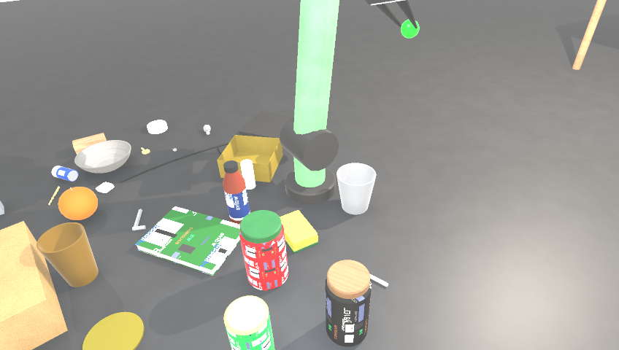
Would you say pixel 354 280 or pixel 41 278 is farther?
pixel 41 278

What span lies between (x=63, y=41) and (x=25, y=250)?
6.231 feet

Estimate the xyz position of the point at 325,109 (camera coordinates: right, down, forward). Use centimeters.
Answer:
(3.4, -14.4, 84.6)

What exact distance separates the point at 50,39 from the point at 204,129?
1.610m

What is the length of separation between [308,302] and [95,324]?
385 millimetres

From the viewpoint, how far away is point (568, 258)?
2.571 feet

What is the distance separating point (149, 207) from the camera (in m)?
0.962

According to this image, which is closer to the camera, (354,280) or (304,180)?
(354,280)

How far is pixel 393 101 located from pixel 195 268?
928 mm

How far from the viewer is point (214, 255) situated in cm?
80.1

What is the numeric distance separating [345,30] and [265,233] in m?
1.746

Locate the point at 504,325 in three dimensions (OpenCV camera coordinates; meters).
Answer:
(0.338, 0.261, 0.669)

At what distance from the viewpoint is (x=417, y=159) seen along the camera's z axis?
1.092 m

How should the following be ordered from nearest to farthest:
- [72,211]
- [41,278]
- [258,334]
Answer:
[258,334] < [41,278] < [72,211]

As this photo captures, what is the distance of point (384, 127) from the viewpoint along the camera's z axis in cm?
124.8

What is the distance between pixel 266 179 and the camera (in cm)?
102.5

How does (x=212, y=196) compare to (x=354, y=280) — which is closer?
(x=354, y=280)

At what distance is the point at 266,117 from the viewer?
1287 millimetres

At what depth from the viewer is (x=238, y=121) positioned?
4.321 ft

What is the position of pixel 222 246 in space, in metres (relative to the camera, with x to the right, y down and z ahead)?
(-0.185, 0.152, 0.820)

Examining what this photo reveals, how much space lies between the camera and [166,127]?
128.6 cm

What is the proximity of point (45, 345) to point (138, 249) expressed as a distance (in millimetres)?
234

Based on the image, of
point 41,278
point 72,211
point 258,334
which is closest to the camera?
point 258,334
